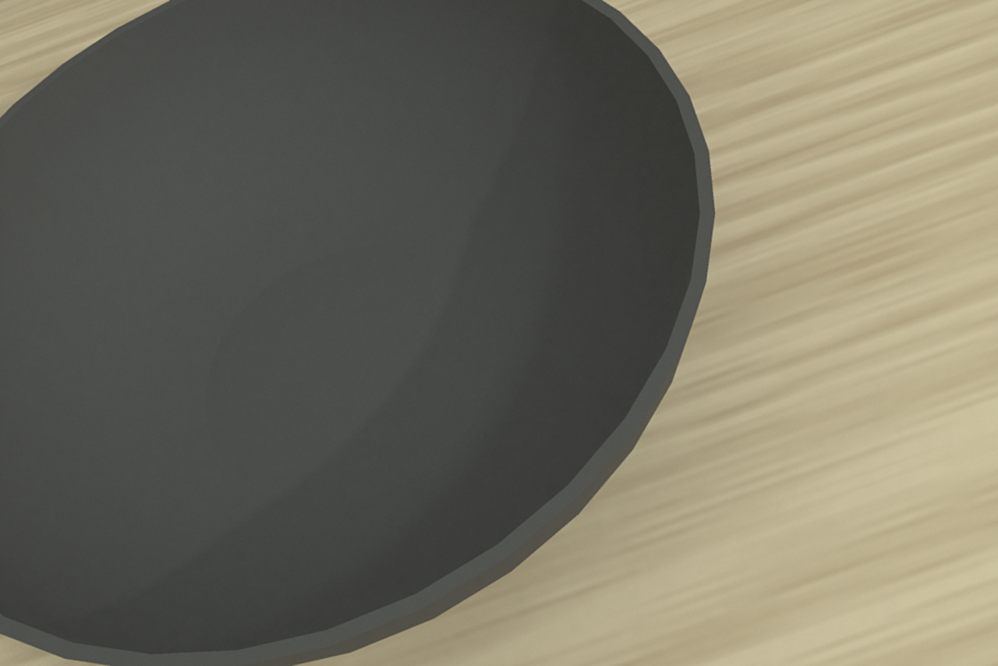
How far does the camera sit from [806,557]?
0.244 m

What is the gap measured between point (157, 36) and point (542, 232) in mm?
116

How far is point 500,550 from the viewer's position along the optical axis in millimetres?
197

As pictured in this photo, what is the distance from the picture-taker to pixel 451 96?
1.022 feet

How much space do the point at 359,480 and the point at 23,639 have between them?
0.286 feet

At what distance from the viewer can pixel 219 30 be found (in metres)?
0.312

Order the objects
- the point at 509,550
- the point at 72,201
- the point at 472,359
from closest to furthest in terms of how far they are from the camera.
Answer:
1. the point at 509,550
2. the point at 472,359
3. the point at 72,201

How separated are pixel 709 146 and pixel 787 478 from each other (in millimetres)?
102

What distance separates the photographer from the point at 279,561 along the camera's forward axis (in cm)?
26.2

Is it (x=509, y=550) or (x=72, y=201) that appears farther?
(x=72, y=201)

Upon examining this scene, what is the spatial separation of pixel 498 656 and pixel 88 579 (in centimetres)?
9.0

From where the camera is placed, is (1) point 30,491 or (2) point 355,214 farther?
(2) point 355,214

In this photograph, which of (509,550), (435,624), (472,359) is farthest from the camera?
(472,359)

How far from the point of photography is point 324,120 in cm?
32.3

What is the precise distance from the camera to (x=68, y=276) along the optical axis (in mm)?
304

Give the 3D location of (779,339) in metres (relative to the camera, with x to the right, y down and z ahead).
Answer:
(0.067, 0.002, 0.276)

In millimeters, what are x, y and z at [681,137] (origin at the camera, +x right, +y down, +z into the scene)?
(39, -42, 245)

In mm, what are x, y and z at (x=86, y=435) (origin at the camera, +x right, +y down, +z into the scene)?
(-102, 25, 286)

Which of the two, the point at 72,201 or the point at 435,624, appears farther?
the point at 72,201

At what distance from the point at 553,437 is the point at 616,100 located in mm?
82

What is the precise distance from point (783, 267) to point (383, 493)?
4.45 inches

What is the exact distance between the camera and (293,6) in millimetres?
311

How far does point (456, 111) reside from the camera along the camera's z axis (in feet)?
1.023
